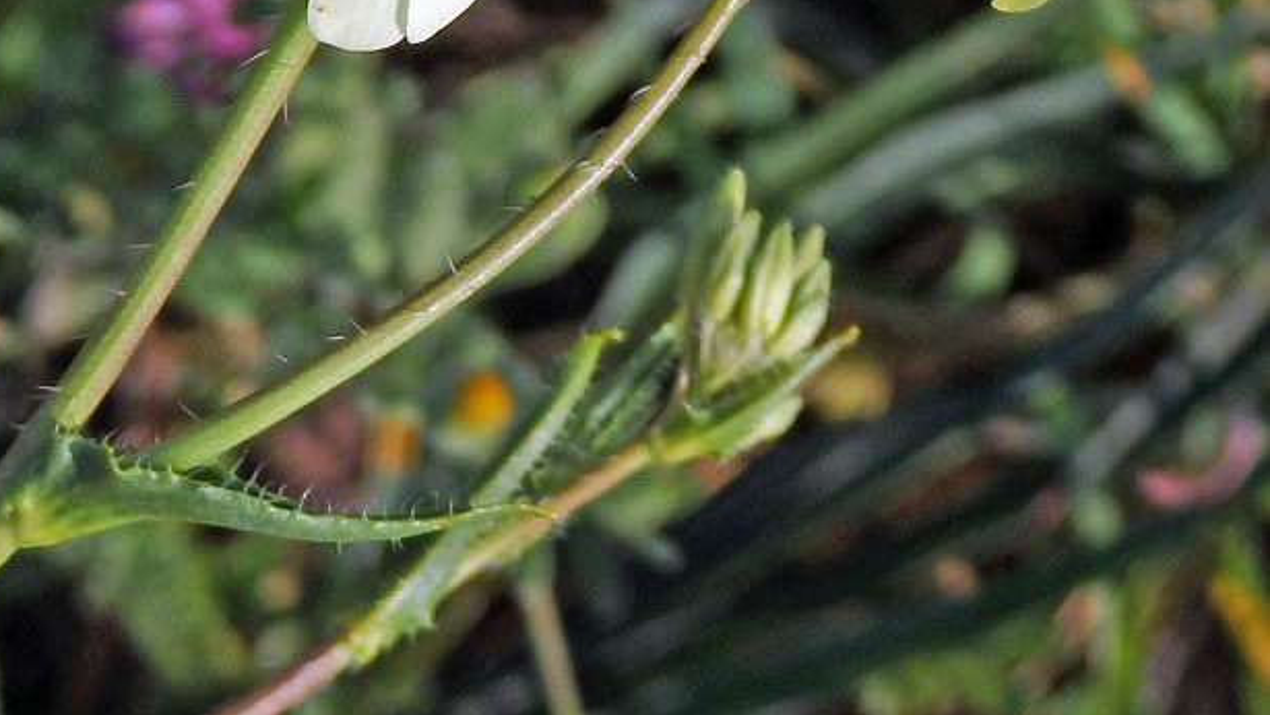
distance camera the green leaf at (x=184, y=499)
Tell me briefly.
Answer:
Close to 152 millimetres.
